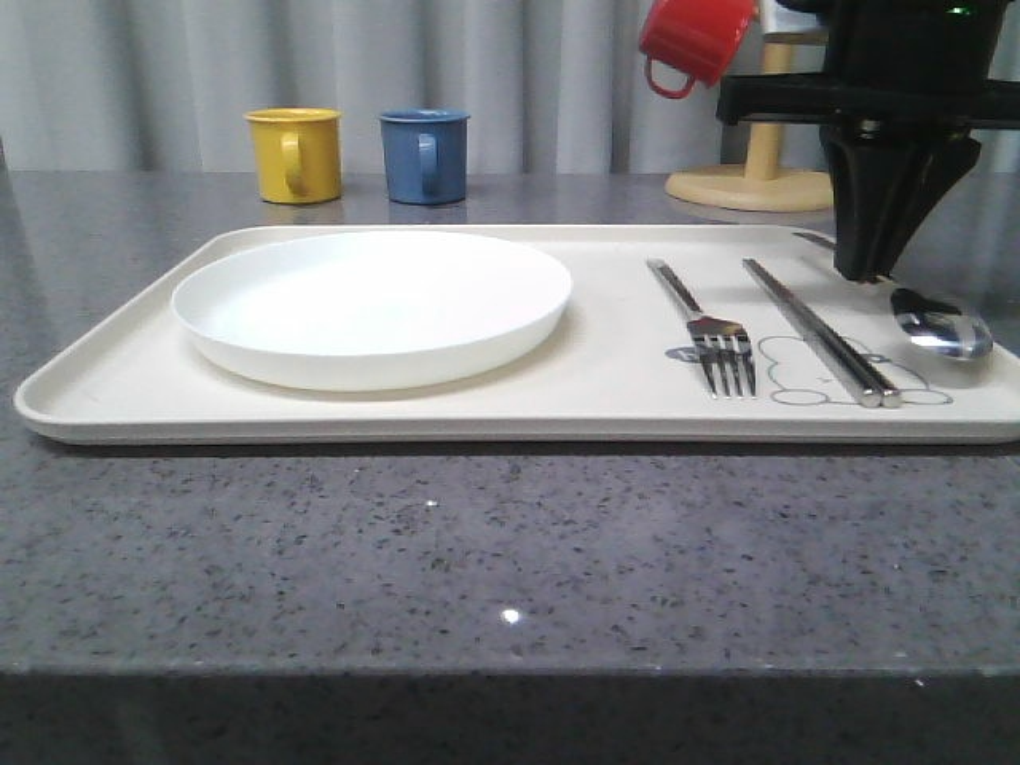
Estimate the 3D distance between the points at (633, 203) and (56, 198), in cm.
57.9
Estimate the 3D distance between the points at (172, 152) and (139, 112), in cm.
5.0
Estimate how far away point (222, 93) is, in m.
0.743
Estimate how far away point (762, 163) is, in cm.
66.0
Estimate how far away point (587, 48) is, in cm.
72.3
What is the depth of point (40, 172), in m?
0.775
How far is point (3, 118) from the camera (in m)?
0.806
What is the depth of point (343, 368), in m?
0.291
